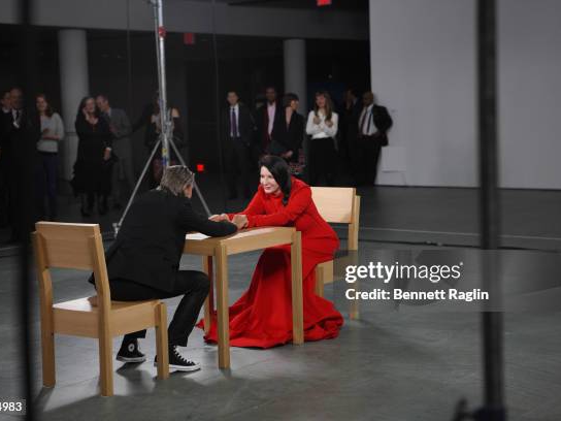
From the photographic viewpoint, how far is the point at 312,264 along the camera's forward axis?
5.13 metres

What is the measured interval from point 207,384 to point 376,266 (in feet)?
3.08

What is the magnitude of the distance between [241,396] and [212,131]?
651cm

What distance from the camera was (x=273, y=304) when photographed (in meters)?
4.93

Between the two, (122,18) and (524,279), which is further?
(122,18)

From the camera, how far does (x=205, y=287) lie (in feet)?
14.5

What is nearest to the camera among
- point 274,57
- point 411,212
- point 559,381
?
point 559,381

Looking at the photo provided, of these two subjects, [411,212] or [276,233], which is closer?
[276,233]

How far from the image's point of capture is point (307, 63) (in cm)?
1947

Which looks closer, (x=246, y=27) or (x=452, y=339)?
(x=452, y=339)

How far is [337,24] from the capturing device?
14.5 metres

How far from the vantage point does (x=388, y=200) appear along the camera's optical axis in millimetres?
11100

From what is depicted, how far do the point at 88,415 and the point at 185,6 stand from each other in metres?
7.16

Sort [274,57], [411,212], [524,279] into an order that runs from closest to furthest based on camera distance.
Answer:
[524,279], [411,212], [274,57]

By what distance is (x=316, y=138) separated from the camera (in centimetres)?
1165

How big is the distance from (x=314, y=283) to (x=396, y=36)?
8177 millimetres

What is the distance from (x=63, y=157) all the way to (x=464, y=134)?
5.43m

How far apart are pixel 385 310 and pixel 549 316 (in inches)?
37.8

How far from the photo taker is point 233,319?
198 inches

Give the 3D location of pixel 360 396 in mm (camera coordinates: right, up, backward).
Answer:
(341, -795, -3869)

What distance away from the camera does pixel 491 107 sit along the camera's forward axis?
1090 millimetres

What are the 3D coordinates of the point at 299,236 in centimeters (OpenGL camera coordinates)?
(10, -14, -485)

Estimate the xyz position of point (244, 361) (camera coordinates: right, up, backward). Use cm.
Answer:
(-18, -75, -452)
